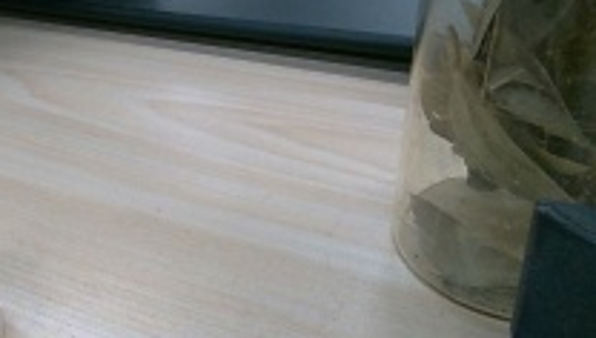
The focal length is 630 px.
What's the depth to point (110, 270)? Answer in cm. about 17.7 cm
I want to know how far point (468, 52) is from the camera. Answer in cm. about 13.9 cm
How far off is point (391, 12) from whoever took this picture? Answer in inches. about 12.1 in
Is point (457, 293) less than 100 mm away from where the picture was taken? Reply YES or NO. NO
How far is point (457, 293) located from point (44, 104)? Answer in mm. about 182 mm
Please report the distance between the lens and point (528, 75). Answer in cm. about 13.1 cm
